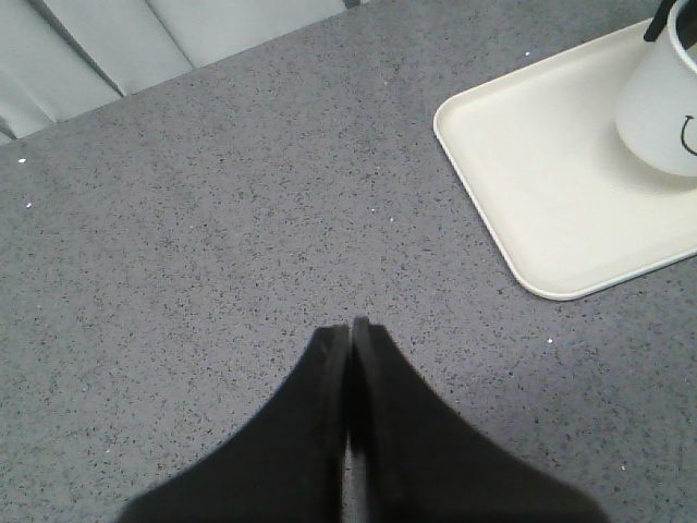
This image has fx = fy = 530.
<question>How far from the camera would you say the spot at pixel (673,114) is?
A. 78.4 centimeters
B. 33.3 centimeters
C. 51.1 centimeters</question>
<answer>B</answer>
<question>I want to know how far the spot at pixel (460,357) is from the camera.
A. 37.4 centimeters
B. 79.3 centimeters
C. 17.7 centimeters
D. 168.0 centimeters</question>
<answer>A</answer>
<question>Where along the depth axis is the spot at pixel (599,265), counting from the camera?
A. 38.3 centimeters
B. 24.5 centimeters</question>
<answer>A</answer>
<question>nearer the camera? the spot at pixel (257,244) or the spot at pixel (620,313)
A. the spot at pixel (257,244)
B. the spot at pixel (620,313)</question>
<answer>B</answer>
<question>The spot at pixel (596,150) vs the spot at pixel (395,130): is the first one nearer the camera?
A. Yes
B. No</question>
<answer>A</answer>
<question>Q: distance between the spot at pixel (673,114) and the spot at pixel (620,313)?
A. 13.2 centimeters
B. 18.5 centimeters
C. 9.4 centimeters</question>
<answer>A</answer>
